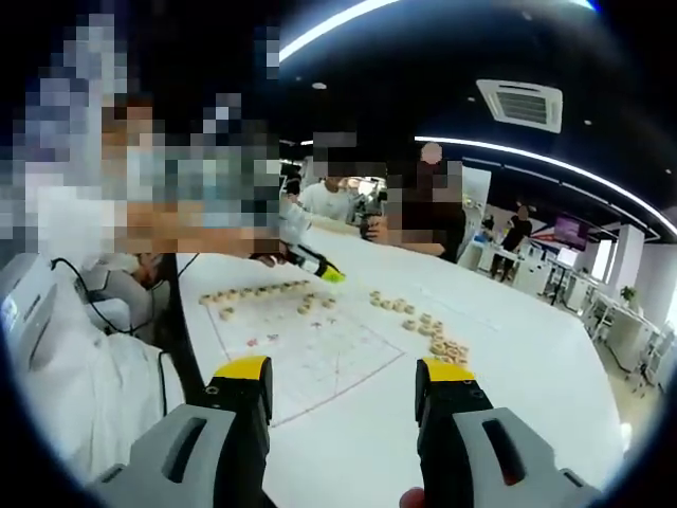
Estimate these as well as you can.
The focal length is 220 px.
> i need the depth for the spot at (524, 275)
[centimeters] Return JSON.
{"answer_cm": 224.8}
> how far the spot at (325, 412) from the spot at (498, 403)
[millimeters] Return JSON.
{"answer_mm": 265}
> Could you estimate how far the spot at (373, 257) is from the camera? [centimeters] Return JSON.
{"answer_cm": 91.6}
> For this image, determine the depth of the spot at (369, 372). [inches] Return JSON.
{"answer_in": 11.5}
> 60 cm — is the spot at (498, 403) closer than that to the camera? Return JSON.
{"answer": true}
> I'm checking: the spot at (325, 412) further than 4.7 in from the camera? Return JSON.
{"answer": true}
